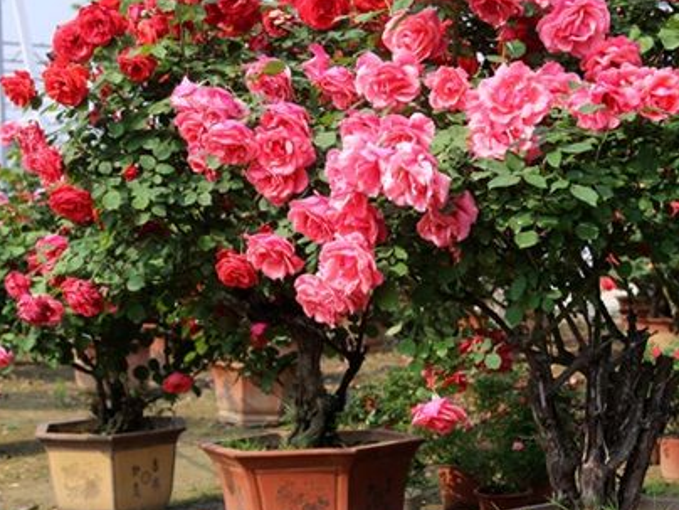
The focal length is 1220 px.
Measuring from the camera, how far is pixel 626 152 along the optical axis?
9.79 ft

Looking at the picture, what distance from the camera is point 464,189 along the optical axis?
2.97m

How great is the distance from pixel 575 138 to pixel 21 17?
395 inches

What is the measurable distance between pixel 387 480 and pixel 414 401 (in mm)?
842

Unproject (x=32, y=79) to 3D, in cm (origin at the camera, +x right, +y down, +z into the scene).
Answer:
(-104, -59, 414)

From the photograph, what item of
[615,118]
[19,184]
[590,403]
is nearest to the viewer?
[615,118]

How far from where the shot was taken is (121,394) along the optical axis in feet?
18.9

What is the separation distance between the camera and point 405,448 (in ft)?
14.8

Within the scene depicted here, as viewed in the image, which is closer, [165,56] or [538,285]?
[538,285]

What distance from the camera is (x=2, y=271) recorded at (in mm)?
5582

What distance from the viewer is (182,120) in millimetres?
3533

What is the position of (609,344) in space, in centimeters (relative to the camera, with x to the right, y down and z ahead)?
(75, 25, 339)

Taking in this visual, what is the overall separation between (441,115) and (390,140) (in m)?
0.40

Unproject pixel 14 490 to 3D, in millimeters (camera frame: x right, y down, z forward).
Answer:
(-1740, 1258, 6477)

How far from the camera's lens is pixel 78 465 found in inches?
219

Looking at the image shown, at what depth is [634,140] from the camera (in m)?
2.96

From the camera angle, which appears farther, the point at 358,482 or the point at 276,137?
the point at 358,482

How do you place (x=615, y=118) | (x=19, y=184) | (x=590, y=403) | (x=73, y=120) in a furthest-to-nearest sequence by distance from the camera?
(x=19, y=184)
(x=73, y=120)
(x=590, y=403)
(x=615, y=118)

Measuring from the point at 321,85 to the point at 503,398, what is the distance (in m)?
2.28

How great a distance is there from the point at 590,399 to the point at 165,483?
2856mm

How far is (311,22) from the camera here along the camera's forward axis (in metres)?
3.72

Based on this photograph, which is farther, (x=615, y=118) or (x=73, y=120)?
(x=73, y=120)

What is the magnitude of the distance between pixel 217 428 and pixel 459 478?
126 inches
